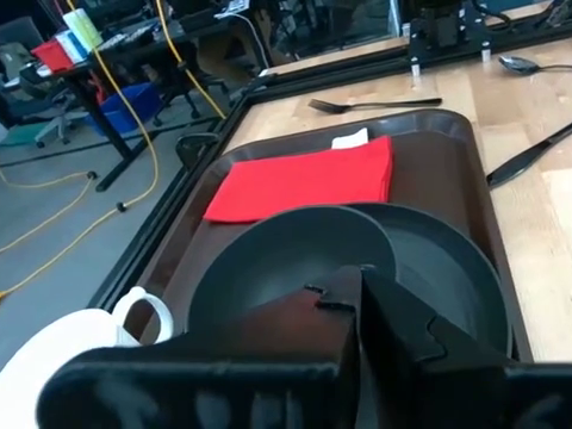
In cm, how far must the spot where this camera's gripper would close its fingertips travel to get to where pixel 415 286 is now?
20.5

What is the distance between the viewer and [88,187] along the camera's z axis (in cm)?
289.7

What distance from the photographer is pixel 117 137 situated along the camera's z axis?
9.779 feet

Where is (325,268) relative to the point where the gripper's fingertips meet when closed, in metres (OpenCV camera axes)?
(0.011, 0.022, 0.193)

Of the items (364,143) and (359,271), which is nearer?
(359,271)

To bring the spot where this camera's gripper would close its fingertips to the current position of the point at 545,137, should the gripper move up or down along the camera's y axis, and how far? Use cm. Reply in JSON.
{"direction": "up", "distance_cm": 10.3}

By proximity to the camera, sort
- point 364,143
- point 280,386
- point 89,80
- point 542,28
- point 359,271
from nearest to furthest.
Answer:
point 280,386 < point 359,271 < point 364,143 < point 542,28 < point 89,80

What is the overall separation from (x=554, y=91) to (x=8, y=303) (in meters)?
2.508

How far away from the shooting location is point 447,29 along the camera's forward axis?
569 mm

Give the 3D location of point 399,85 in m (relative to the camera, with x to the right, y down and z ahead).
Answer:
(0.179, -0.203, 0.591)

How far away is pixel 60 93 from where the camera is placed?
3.867 m

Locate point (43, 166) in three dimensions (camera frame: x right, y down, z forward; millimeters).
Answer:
(-2100, -420, 3559)

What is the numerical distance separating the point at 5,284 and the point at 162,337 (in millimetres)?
2448

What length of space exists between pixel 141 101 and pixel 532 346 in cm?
354.3

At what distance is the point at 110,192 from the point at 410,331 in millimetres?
2898

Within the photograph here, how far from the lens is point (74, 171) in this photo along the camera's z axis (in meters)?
3.236

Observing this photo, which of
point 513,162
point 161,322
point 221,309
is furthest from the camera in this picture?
point 513,162

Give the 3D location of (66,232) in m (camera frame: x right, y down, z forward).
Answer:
(-1.343, 0.114, 2.496)

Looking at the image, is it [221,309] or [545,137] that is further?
[545,137]

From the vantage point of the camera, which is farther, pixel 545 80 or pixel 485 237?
pixel 545 80

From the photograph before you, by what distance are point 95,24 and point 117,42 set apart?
8.40 inches

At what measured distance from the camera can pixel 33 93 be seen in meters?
2.355

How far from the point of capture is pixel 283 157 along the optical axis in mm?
511

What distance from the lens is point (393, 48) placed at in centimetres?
66.7

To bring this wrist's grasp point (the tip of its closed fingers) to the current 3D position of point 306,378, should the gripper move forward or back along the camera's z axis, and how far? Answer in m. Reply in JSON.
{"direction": "back", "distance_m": 0.073}

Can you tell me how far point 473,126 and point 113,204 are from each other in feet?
8.174

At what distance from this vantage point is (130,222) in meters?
2.313
